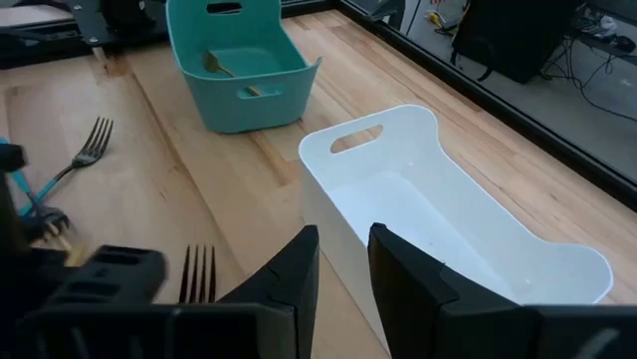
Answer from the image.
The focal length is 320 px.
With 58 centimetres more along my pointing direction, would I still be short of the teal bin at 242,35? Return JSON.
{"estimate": false}
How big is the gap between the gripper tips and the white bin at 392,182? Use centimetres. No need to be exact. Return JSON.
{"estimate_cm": 24}
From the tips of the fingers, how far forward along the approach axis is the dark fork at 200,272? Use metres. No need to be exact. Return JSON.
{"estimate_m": 0.12}
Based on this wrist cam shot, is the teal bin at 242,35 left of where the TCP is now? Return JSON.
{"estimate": true}
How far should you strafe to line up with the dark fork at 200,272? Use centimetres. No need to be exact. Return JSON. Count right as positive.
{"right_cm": -10}
